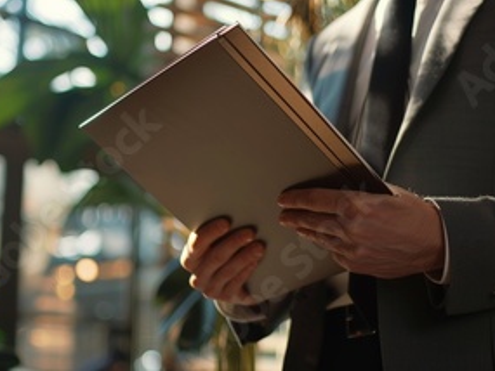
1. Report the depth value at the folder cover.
1.44 metres or so.
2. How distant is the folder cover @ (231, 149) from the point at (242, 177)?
Just about 0.05 metres.
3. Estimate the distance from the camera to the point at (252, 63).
It's roughly 1.34 metres from the lens.
